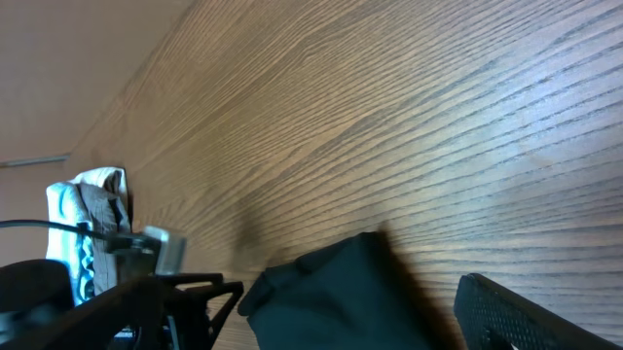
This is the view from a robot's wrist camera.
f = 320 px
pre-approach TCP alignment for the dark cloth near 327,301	right: 16 millimetres, down: 156 millimetres
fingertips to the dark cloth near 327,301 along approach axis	142 millimetres
